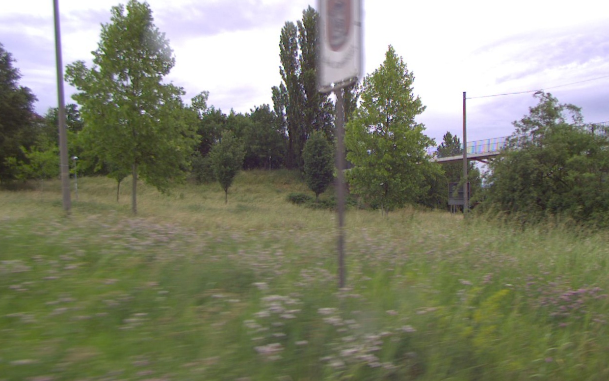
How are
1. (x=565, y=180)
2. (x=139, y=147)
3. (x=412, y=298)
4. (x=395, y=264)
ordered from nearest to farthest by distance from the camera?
(x=412, y=298), (x=395, y=264), (x=565, y=180), (x=139, y=147)

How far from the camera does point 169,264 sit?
500 centimetres

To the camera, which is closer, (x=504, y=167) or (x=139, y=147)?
(x=504, y=167)

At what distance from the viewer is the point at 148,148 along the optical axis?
26142 millimetres

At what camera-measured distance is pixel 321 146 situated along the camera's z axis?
52.1 meters

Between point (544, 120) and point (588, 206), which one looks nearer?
point (588, 206)

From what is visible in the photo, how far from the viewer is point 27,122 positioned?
168 ft

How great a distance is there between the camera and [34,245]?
18.7 ft

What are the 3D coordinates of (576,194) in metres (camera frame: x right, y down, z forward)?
(6.89, 0.10, 11.94)

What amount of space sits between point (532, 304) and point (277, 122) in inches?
2546

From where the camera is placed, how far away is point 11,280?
4.13 m

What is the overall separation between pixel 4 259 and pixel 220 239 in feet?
10.7

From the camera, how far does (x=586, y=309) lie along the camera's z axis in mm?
4085

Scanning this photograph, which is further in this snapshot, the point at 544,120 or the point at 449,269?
the point at 544,120

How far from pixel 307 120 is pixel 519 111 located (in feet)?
174

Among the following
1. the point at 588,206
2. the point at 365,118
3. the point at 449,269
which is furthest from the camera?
the point at 365,118

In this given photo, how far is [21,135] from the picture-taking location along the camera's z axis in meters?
46.4

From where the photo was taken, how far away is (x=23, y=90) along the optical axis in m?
49.3

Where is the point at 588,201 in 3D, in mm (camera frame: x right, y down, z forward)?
(6770, 246, 11232)

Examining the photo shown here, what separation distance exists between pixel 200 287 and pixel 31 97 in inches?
2149

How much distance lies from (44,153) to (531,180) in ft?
128

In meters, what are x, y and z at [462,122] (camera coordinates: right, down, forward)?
(12.56, -5.21, 38.19)

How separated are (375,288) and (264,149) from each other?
62.7 meters
